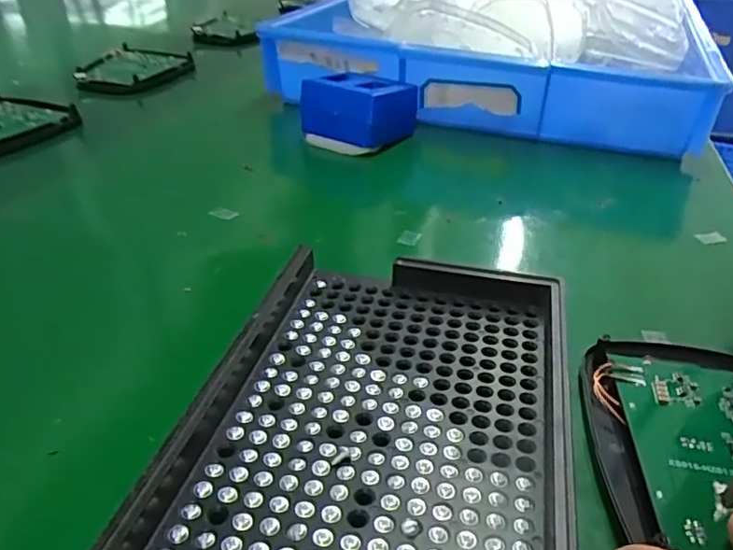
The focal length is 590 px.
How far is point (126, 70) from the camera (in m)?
0.44
